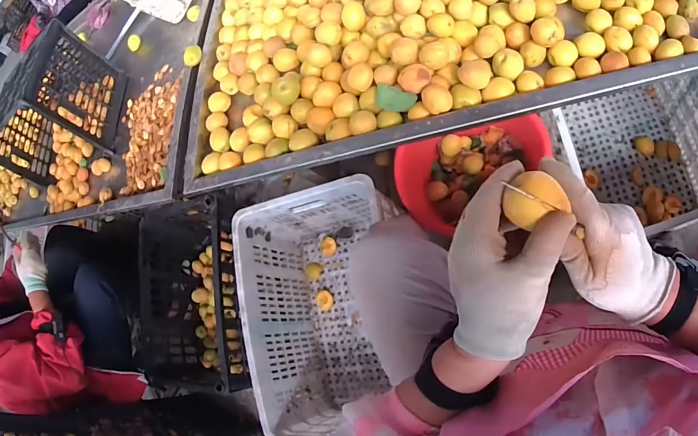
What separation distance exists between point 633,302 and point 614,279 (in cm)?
3.6

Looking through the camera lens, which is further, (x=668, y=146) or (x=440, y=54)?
(x=668, y=146)

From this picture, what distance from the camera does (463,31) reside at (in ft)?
1.82

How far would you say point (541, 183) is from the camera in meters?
0.24

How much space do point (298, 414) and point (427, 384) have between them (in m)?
0.66

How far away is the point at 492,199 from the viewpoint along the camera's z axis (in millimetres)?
264

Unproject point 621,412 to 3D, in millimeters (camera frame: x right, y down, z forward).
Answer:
(181, 156, 214)

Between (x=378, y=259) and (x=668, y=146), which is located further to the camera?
(x=668, y=146)

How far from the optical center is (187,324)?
45.51 inches

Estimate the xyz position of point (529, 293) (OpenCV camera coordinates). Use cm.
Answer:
(11.5, 5.4, 23.9)

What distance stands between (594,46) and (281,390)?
0.90m

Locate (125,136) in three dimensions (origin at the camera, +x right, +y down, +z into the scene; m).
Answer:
(-0.618, -0.180, 0.943)

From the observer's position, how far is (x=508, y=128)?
814 mm

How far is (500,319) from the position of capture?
0.25m

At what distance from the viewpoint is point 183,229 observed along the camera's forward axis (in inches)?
43.41

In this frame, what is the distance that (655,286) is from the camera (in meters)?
0.25

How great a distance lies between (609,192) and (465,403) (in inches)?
29.17

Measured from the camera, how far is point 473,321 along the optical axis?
0.26 m

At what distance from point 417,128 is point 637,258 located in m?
0.36

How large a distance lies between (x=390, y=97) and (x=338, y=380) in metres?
0.72
